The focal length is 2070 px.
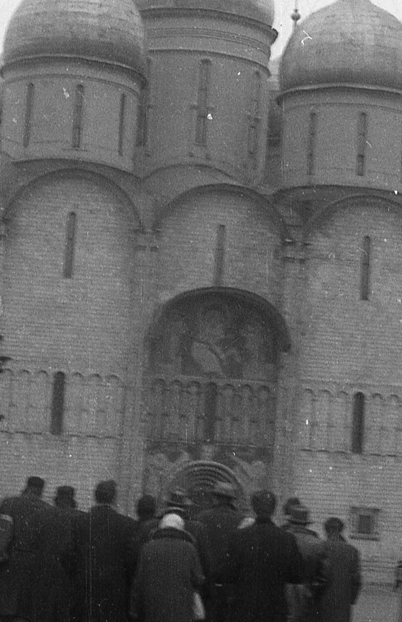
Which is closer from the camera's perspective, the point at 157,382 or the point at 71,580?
the point at 71,580

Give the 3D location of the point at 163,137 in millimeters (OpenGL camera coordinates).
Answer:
(-939, 4411, -52296)

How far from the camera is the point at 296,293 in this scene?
48143 mm

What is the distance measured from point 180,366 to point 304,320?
10.2 ft

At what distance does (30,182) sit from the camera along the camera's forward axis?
4745 centimetres

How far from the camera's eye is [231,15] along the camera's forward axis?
5277cm

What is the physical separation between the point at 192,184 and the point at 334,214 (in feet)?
13.6

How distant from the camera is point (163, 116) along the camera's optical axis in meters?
52.4

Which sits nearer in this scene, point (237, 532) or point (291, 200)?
point (237, 532)

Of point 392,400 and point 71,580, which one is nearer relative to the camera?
point 71,580

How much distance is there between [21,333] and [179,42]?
10.1 m

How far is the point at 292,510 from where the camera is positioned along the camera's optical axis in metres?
14.5

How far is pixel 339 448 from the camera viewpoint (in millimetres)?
47379

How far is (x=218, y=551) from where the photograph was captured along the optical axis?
567 inches

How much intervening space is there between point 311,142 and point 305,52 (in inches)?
94.2

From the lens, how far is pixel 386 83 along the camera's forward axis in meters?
52.2

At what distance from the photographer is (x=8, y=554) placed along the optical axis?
14.6 meters

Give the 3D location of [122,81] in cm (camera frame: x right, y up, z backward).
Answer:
(-191, 563, -5048)

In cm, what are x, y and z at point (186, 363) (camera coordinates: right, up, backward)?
(-34, -119, -4744)

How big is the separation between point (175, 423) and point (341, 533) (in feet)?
106

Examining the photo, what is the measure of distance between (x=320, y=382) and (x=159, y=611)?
34.8 m
